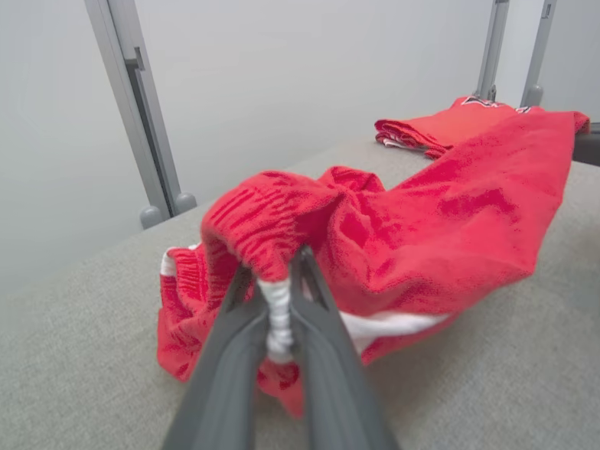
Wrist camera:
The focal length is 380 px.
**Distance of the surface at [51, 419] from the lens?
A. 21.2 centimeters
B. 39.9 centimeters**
A

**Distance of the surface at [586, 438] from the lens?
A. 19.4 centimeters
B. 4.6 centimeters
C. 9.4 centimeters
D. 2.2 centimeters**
A

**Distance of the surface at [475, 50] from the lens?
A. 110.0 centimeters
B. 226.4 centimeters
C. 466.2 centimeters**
A

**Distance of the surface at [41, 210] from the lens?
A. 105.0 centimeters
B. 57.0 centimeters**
B

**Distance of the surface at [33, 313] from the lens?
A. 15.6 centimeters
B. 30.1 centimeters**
B

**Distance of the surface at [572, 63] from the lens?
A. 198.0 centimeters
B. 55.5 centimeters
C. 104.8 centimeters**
C

